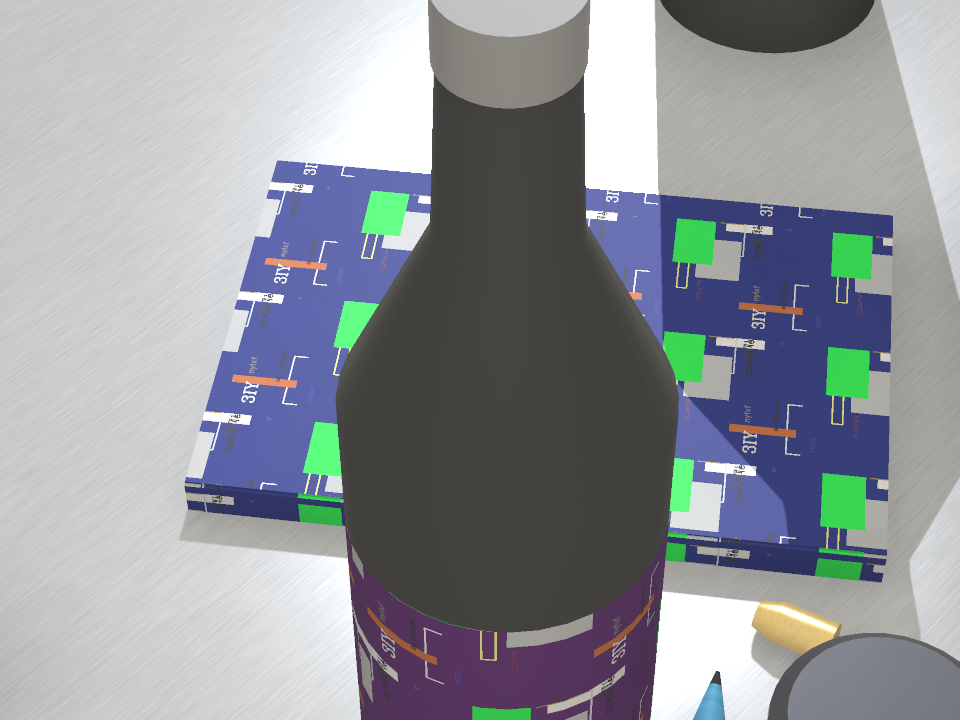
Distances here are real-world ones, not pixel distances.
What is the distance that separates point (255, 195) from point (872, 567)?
265mm

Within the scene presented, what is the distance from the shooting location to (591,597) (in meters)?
0.493

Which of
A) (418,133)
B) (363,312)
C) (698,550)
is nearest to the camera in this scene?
(698,550)

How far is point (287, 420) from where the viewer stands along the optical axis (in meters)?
0.716

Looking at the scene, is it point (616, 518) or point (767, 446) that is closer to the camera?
point (616, 518)

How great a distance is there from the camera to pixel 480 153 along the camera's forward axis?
0.421m

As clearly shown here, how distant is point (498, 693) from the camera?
1.682ft

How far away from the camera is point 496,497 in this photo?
464 millimetres

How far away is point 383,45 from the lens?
0.860 meters

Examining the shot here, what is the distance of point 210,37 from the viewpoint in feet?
2.834

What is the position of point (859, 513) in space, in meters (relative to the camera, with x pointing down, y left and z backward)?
(0.047, -0.117, -0.689)

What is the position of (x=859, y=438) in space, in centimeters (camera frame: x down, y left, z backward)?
(2.5, -12.1, -70.9)

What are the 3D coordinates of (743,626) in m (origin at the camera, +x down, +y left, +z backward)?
(0.081, -0.080, -0.677)

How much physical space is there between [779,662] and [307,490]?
0.508 ft

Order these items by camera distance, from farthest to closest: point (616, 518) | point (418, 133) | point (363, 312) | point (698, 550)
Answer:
1. point (418, 133)
2. point (363, 312)
3. point (698, 550)
4. point (616, 518)

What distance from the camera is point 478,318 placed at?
0.448 m

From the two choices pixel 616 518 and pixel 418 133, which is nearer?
pixel 616 518

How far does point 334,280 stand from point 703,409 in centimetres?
13.5

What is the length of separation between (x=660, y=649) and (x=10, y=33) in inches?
14.71

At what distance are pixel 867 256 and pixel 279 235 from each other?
0.203 metres

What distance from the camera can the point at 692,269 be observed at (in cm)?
76.0

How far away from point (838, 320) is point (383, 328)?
0.306 meters
